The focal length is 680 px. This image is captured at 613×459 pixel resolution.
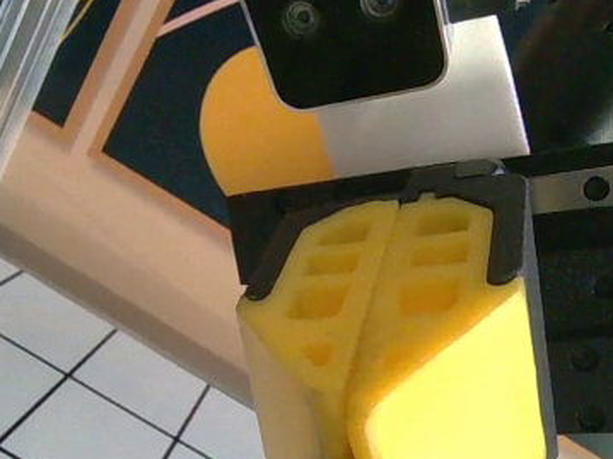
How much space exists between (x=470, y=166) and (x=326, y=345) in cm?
6.3

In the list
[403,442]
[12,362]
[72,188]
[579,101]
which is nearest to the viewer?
[403,442]

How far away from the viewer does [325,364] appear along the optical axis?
3.87 inches

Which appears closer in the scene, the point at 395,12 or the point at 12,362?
the point at 395,12

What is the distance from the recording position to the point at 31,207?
2.339 feet

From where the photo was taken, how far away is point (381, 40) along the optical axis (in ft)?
0.492

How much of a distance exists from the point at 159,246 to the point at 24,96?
19.0cm

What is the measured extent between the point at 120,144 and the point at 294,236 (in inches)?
22.74

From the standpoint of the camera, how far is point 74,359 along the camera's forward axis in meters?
0.566

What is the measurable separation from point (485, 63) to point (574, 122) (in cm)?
6.7

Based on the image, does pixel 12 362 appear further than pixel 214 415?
No

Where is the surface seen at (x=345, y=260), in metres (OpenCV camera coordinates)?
(0.007, 0.006, 0.125)

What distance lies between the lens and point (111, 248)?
2.334 ft

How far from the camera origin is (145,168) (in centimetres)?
68.4

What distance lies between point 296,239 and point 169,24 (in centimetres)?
55.4

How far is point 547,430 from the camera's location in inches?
4.22

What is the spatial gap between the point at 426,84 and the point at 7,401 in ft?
1.445

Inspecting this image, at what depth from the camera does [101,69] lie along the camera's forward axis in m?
0.664

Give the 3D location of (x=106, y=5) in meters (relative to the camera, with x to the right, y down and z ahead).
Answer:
(-0.183, -0.205, 0.646)

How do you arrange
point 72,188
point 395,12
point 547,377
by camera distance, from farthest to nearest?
1. point 72,188
2. point 395,12
3. point 547,377

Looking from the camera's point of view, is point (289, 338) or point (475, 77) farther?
point (475, 77)

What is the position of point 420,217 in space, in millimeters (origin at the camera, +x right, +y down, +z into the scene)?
(22, -2, 131)

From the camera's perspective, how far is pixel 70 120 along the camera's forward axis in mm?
682
